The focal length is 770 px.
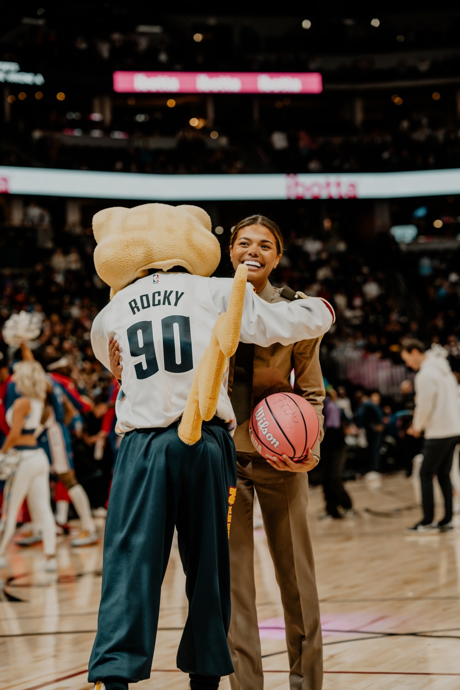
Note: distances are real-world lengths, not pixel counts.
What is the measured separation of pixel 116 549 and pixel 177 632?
2232mm

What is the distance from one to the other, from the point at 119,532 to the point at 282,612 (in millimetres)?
2709

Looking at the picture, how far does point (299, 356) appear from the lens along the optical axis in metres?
3.18

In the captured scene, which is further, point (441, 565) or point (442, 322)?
point (442, 322)

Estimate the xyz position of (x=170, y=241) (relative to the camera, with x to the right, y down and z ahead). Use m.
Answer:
(-0.21, -0.38, 2.78)

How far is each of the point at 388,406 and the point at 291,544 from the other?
1297cm

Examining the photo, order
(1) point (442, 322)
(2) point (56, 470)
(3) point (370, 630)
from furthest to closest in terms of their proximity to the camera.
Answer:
1. (1) point (442, 322)
2. (2) point (56, 470)
3. (3) point (370, 630)

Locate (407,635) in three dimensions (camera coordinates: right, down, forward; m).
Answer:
(0.98, 1.61, 4.26)

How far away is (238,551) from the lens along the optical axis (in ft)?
10.3

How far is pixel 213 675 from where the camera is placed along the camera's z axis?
2537 millimetres

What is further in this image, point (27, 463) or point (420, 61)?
point (420, 61)

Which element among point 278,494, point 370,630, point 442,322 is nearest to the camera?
point 278,494

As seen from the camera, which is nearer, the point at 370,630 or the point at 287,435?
the point at 287,435

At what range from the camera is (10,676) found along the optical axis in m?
3.79

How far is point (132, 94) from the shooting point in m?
26.1

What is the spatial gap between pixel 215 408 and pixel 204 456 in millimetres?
175

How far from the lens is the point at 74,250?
65.1 feet

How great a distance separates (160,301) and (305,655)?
153 centimetres

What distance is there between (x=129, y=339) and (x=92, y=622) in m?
2.82

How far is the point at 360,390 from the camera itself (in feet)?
54.1

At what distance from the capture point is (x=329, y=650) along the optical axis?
4043mm

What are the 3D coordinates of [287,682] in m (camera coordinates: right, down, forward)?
(0.27, 1.56, 3.54)

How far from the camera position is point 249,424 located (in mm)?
3188
